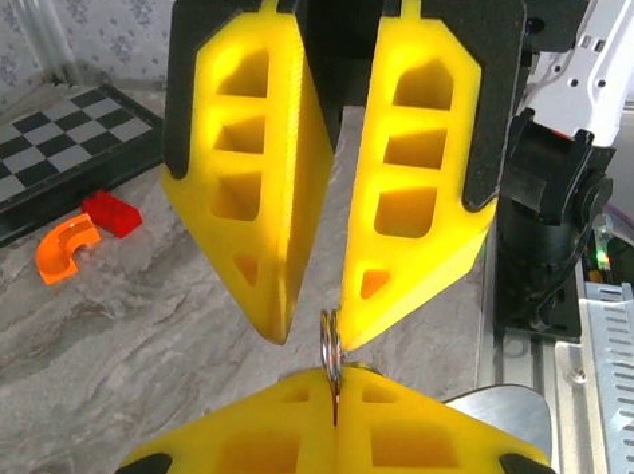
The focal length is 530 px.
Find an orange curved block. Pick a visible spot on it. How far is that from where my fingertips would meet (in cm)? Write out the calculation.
Where the fingertips would meet: pixel (332, 403), depth ≈ 9.3 cm
Orange curved block: pixel (55, 264), depth ≈ 52.3 cm
Forward = object depth - fingertip depth = 52.3 - 9.3 = 43.0 cm
Right of the fingertips ≈ -27.1 cm
Down from the fingertips ≈ 2.4 cm
Straight-line distance = sqrt(forward^2 + right^2 + down^2) = sqrt(43.0^2 + (-27.1)^2 + 2.4^2) = 50.9 cm
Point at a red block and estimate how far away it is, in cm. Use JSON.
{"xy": [109, 212], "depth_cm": 56.5}
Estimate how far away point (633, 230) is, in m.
0.516
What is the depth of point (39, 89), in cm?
87.8
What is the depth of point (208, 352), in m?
0.447
